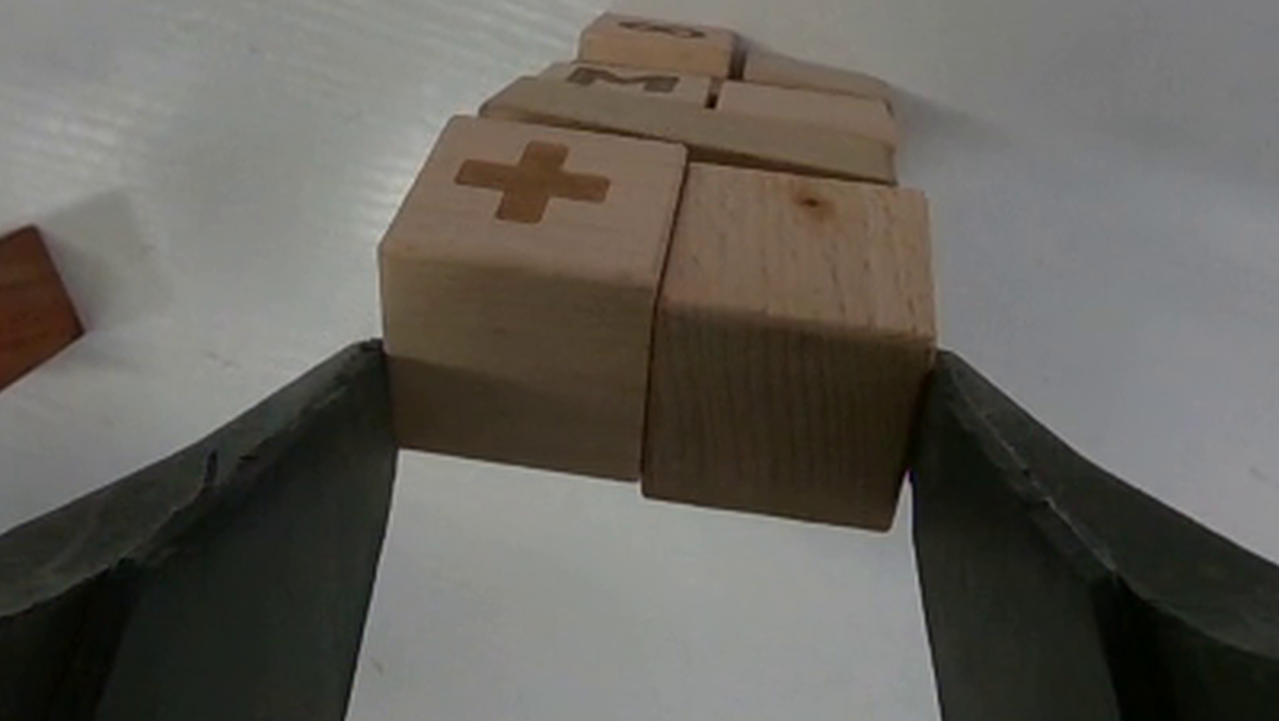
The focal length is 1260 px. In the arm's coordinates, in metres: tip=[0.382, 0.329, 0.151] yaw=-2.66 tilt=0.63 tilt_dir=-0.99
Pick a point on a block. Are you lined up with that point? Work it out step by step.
Block: at (524, 247)
Where the gripper would land if lowered vertically: (650, 379)
Gap right in the picture ≈ -0.012 m
Gap up in the picture ≈ 0.020 m
Picture right, in the arm's axes = (cos(yaw), sin(yaw)) = (cos(-2.66), sin(-2.66)) = (-0.886, -0.463)
Picture up, in the arm's axes = (-sin(yaw), cos(yaw)) = (0.463, -0.886)
Move = gap right · picture right + gap up · picture up = -0.012 · (-0.886, -0.463) + 0.020 · (0.463, -0.886) = (0.020, -0.012) m
Target = tip + move = (0.382, 0.329) + (0.020, -0.012) = (0.402, 0.317) m
Distance to move = √(0.020² + (-0.012)²) = 0.023 m
Lined up (within 0.02 m)? 0.023 ≥ 0.02, so no
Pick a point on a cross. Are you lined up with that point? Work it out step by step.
Cross: at (524, 183)
Where the gripper would land if lowered vertically: (650, 379)
Gap right in the picture ≈ -0.014 m
Gap up in the picture ≈ 0.024 m
Picture right, in the arm's axes = (cos(yaw), sin(yaw)) = (cos(-2.66), sin(-2.66)) = (-0.886, -0.463)
Picture up, in the arm's axes = (-sin(yaw), cos(yaw)) = (0.463, -0.886)
Move = gap right · picture right + gap up · picture up = -0.014 · (-0.886, -0.463) + 0.024 · (0.463, -0.886) = (0.024, -0.015) m
Target = tip + move = (0.382, 0.329) + (0.024, -0.015) = (0.406, 0.314) m
Distance to move = √(0.024² + (-0.015)²) = 0.028 m
Lined up (within 0.02 m)? 0.028 ≥ 0.02, so no
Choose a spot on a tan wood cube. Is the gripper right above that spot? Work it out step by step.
Tan wood cube: at (617, 39)
Where the gripper would land if lowered vertically: (650, 379)
Gap right in the picture ≈ -0.019 m
Gap up in the picture ≈ 0.029 m
Picture right, in the arm's axes = (cos(yaw), sin(yaw)) = (cos(-2.66), sin(-2.66)) = (-0.886, -0.463)
Picture up, in the arm's axes = (-sin(yaw), cos(yaw)) = (0.463, -0.886)
Move = gap right · picture right + gap up · picture up = -0.019 · (-0.886, -0.463) + 0.029 · (0.463, -0.886) = (0.030, -0.017) m
Target = tip + move = (0.382, 0.329) + (0.030, -0.017) = (0.412, 0.312) m
Distance to move = √(0.030² + (-0.017)²) = 0.034 m
Lined up (within 0.02 m)? 0.034 ≥ 0.02, so no
